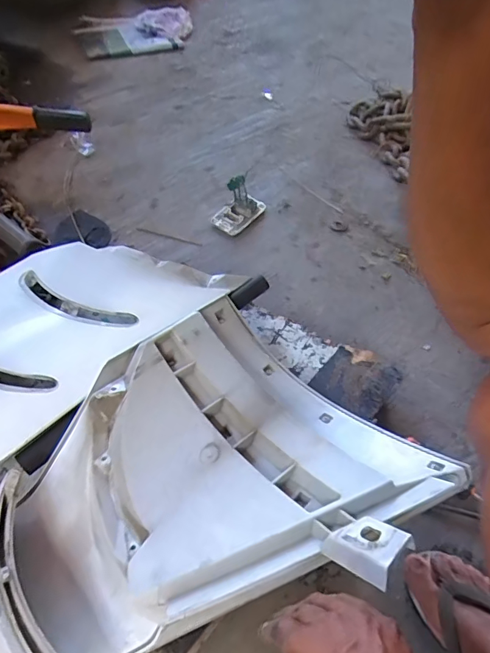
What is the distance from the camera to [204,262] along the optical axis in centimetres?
82.4

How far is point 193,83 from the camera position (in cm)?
107.8

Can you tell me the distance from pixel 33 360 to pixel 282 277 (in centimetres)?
44.3

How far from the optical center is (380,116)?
98.5 cm

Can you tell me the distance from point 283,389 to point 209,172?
58.2 cm

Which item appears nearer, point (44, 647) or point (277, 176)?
point (44, 647)

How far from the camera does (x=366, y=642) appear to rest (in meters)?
0.262

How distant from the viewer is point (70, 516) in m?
0.490

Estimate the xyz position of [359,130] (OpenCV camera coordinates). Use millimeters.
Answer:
(266, -455, 1033)

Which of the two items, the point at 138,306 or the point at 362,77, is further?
the point at 362,77

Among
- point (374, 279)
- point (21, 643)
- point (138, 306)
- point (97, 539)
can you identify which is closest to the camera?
point (21, 643)

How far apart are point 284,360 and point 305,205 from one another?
1.281ft

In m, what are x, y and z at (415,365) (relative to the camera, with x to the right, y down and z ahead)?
(0.275, 0.062, 0.720)

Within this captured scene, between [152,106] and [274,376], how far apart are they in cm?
81.5

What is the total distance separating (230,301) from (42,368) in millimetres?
252

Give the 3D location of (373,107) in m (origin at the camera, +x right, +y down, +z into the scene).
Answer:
(0.292, -0.497, 1.013)

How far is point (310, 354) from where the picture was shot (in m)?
0.670

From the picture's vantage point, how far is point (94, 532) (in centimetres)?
48.7

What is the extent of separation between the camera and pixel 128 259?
0.615 m

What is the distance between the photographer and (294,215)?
2.935 ft

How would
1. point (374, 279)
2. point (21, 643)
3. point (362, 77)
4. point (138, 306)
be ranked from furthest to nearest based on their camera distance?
point (362, 77) → point (374, 279) → point (138, 306) → point (21, 643)

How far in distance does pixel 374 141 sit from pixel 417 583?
2.837 ft

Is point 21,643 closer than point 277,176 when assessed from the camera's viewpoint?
Yes
